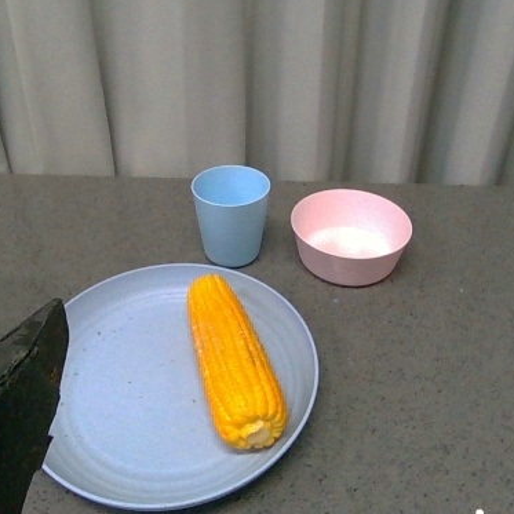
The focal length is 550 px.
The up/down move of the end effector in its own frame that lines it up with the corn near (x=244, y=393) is 9.1 inches down.
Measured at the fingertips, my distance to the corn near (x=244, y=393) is 11.3 inches.
